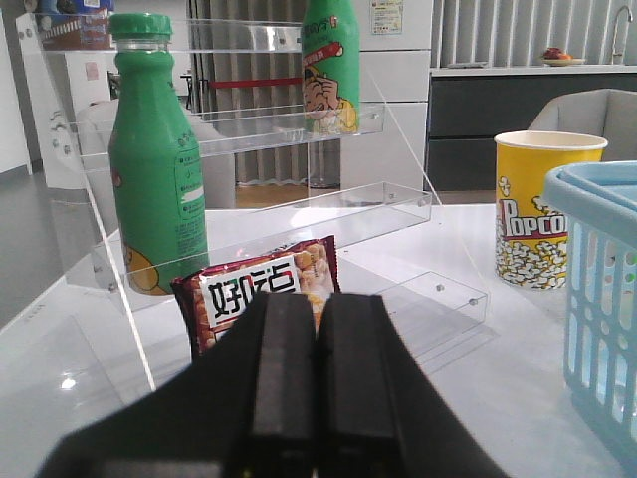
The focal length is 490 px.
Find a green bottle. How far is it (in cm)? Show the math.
Pixel: (154, 159)
Edges: (108, 158), (199, 146)
Size in pixels = √((199 - 108)² + (158 - 146)²) = 92 px
Physical size ≈ 6.5 cm
Depth = focal length × physical size / size in pixels = 490 × 6.5 / 92 = 34.6 cm
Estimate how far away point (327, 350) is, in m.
0.092
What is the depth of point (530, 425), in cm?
38.0
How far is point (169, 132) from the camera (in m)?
0.355
